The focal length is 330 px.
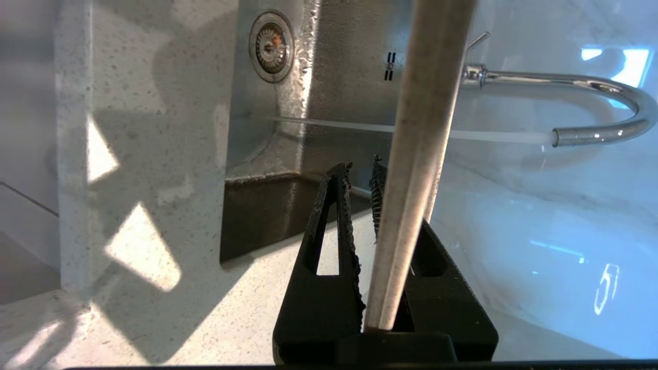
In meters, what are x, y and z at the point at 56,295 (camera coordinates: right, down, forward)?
(-0.173, 0.069, 0.207)

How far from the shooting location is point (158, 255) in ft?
0.75

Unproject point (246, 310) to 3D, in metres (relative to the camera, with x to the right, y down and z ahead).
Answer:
(-0.083, 0.122, 0.325)

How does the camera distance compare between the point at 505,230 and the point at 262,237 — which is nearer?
the point at 262,237

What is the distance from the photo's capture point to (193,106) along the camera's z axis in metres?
0.23

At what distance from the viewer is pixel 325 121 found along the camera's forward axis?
66.6 centimetres

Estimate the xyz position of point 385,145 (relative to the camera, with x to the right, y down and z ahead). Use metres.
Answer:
(0.104, -0.078, 0.633)

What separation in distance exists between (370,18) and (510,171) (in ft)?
1.26

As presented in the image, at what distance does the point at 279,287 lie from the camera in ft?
1.20

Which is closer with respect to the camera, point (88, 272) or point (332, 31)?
point (88, 272)

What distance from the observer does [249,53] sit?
1.771 feet

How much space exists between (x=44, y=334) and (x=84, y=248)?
4.9 cm

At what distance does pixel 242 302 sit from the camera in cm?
31.8

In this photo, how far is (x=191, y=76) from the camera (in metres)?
0.22

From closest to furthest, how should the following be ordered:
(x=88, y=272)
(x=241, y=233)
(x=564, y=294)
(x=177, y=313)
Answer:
(x=88, y=272), (x=177, y=313), (x=241, y=233), (x=564, y=294)

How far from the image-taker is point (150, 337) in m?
0.24

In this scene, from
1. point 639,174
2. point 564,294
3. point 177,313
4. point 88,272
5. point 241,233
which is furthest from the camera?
point 564,294

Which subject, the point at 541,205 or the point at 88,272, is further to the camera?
the point at 541,205

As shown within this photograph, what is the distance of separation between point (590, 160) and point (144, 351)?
673mm

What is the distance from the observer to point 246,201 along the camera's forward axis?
49.8 centimetres

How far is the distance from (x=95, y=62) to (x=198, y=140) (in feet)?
0.25

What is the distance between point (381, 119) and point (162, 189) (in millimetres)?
469

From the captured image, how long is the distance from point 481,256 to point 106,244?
0.64 meters
